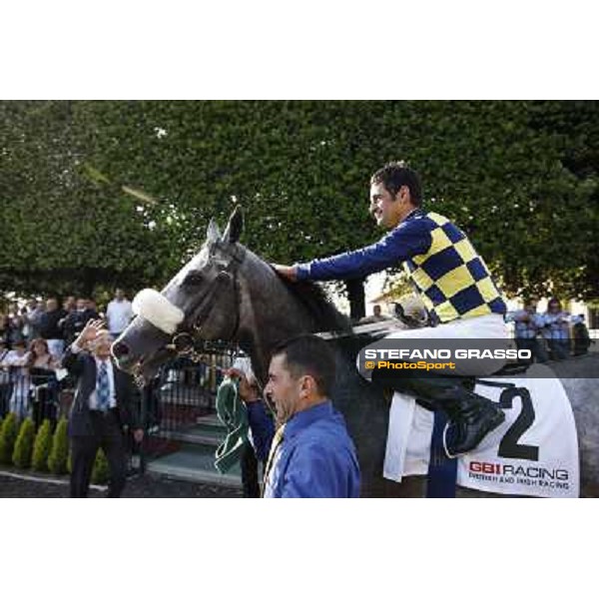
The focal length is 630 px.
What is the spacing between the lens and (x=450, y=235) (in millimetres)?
2742

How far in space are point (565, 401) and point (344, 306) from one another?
1.36 m

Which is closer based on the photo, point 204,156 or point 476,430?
point 476,430

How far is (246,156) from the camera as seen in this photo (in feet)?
17.2

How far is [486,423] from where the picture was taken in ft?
8.64

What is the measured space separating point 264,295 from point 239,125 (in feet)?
8.68

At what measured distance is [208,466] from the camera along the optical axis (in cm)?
493

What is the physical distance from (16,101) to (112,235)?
64.3 inches

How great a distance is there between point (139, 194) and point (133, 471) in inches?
90.7

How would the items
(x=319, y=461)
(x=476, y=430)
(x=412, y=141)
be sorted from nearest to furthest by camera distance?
(x=319, y=461), (x=476, y=430), (x=412, y=141)

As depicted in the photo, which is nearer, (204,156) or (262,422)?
(262,422)

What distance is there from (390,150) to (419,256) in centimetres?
243

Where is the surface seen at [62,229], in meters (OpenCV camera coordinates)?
(-1.91, -0.57, 5.08)

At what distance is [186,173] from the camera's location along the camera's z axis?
5.29 meters

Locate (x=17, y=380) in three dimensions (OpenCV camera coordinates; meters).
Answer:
(-2.30, 0.66, 5.14)

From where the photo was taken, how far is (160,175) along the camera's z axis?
5340 mm

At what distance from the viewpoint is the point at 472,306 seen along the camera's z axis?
109 inches

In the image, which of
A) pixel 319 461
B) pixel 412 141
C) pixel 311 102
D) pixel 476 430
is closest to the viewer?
pixel 319 461

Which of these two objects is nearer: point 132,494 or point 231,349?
point 231,349

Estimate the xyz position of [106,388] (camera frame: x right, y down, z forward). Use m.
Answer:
(-1.45, 0.67, 4.74)

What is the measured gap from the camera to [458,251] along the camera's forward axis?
273 centimetres

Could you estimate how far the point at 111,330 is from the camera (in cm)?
446

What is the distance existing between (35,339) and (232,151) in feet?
7.30
